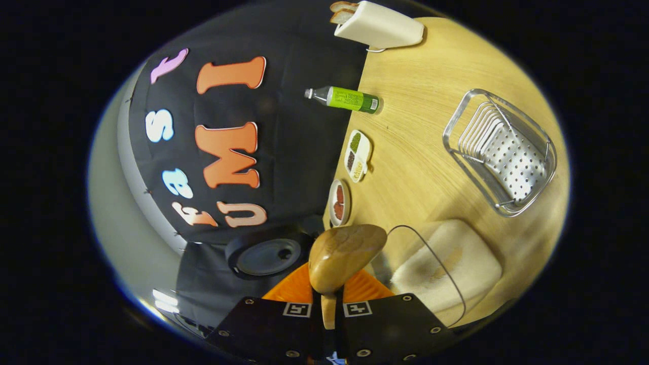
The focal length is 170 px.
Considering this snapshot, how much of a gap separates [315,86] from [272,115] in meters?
0.221

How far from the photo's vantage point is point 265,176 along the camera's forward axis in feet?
2.520

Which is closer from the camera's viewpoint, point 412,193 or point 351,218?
point 412,193

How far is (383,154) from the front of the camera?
16.41 inches

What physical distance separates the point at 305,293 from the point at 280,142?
68.3 centimetres

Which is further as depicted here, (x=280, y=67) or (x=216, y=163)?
(x=216, y=163)

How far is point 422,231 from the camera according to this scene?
255 mm

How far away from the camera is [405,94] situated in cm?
28.9

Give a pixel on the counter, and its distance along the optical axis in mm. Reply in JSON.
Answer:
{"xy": [421, 126], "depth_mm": 264}

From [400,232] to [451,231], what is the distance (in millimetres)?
152

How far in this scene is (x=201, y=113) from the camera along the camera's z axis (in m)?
0.471

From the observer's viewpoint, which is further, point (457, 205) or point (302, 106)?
point (302, 106)

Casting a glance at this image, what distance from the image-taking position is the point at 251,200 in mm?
849

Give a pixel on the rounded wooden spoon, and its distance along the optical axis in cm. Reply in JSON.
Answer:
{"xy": [345, 256], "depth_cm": 7.9}

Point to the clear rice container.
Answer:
(446, 263)

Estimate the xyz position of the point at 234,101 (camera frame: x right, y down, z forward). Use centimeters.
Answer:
(-37.0, -38.6, 49.1)

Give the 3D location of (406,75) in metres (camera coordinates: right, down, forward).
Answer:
(0.193, -0.299, 0.263)

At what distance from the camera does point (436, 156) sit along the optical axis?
234 millimetres

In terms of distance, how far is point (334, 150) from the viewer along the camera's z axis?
0.750 meters

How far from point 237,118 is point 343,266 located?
704 millimetres
